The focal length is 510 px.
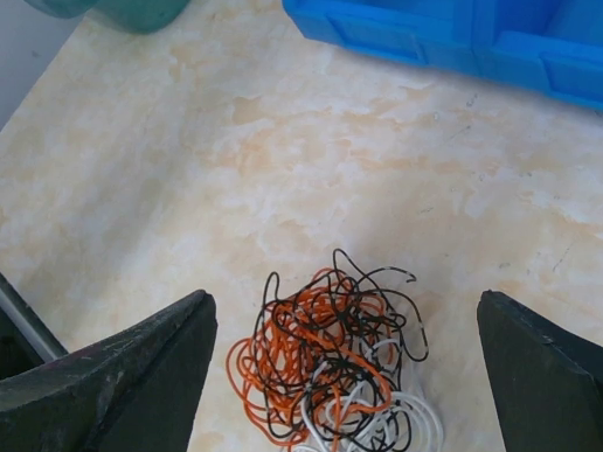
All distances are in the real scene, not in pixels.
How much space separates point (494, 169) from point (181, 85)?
30.9 centimetres

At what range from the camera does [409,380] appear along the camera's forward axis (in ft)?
0.917

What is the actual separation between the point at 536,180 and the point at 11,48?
0.622m

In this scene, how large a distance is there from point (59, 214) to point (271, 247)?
0.250m

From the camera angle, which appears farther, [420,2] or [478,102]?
[420,2]

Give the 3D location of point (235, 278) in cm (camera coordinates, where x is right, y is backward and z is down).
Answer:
(-4.6, -37.0, 3.8)

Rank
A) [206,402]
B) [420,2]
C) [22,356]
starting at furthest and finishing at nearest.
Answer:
[22,356]
[420,2]
[206,402]

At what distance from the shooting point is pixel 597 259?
0.252 m

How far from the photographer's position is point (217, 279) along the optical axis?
1.240ft

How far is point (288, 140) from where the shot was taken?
394 mm

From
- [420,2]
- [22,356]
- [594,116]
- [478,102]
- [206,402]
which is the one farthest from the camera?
[22,356]

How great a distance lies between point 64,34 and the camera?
0.663m

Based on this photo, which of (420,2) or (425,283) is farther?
(420,2)

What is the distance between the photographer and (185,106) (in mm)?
472

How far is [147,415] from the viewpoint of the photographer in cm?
10.4

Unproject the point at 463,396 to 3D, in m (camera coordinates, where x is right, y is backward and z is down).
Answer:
(0.087, -0.262, 0.092)

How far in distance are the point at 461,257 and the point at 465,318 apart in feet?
0.120

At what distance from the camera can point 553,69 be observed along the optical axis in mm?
254

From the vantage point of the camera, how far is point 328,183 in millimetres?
359

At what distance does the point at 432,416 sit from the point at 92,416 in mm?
221

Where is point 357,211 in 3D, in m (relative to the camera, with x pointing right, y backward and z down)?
(0.038, -0.339, -0.009)

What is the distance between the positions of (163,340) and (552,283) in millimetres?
221

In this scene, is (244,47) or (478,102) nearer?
(478,102)
